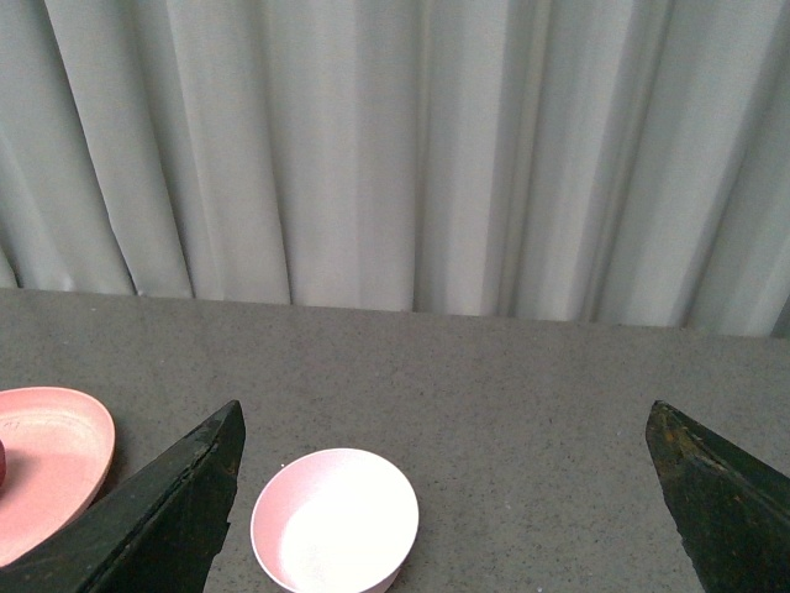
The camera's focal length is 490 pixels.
### For the bowl at (336,518), what's the left/right correction for the gripper? No need to be exact. Write numbers in words.
two inches left

### How far away along the pointing direction is the bowl at (336,518) from the gripper fingertips? No need to be exact. Write numbers in words.
seven inches

### To aim straight at the bowl at (336,518), how far up or down in the gripper frame should the gripper travel? No need to be exact. Write numbers in words.
eleven inches down

